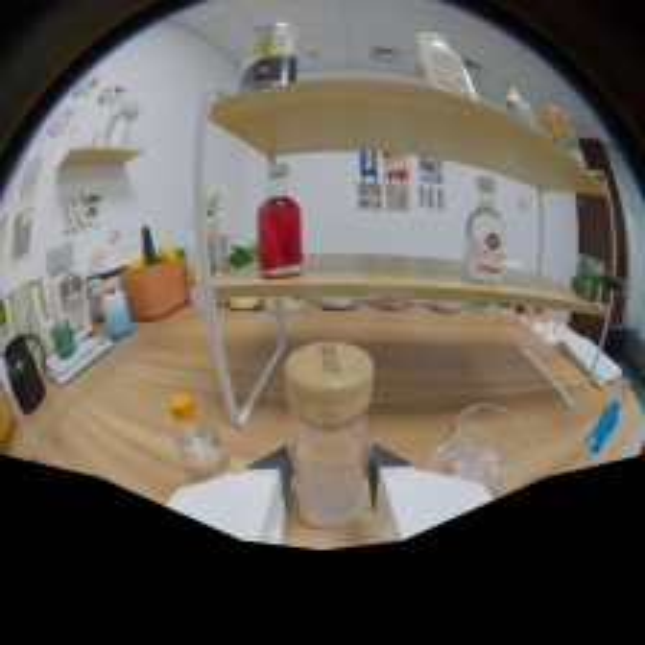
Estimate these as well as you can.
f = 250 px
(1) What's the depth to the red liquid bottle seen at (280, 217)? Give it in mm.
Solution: approximately 184 millimetres
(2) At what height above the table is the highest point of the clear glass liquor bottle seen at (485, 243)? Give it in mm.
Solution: approximately 247 millimetres
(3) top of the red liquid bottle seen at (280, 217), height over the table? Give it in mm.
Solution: approximately 251 millimetres
